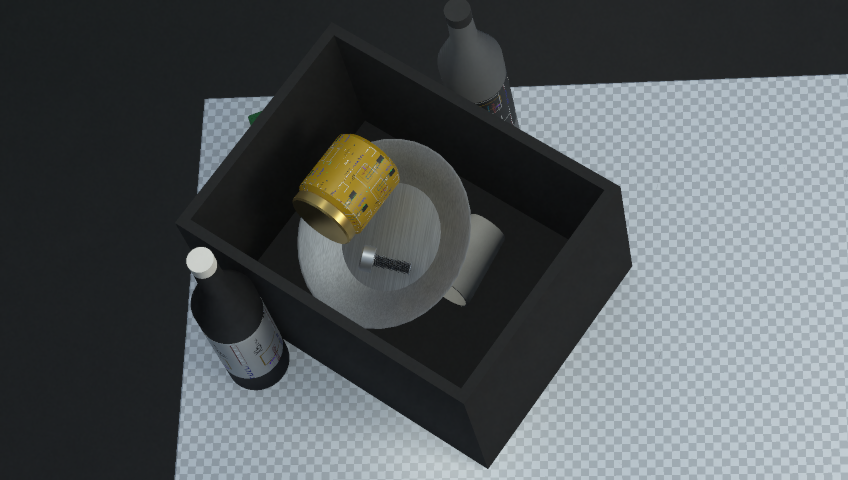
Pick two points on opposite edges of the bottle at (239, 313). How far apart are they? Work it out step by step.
Actual size ~ 7.3 cm
Edges: (204, 333), (262, 301)
Apparent size = sqrt((262 - 204)**2 + (333 - 301)**2) = 66 px
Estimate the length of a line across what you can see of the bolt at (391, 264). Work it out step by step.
Actual size ~ 5.8 cm
Edges: (361, 257), (410, 269)
Apparent size = sqrt((410 - 361)**2 + (269 - 257)**2) = 50 px
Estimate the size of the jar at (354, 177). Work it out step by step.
Actual size ~ 12.1 cm
Edges: (314, 229), (377, 148)
Apparent size = sqrt((377 - 314)**2 + (229 - 148)**2) = 103 px
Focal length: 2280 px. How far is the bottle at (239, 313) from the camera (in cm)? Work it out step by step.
Depth = focal length * actual size / apparent size = 2280 * 7.3 / 66 = 252.2 cm
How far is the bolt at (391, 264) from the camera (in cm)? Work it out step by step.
Depth = focal length * actual size / apparent size = 2280 * 5.8 / 50 = 264.5 cm
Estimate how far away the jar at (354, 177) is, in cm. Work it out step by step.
Depth = focal length * actual size / apparent size = 2280 * 12.1 / 103 = 267.8 cm
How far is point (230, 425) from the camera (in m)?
2.682
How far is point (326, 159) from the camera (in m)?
2.583
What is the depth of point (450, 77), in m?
2.608
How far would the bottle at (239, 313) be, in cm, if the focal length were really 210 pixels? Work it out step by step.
Depth = focal length * actual size / apparent size = 210 * 7.3 / 66 = 23.2 cm
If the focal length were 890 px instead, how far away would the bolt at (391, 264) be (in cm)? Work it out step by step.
Depth = focal length * actual size / apparent size = 890 * 5.8 / 50 = 103.2 cm
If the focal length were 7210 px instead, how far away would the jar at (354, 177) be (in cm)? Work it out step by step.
Depth = focal length * actual size / apparent size = 7210 * 12.1 / 103 = 847.0 cm
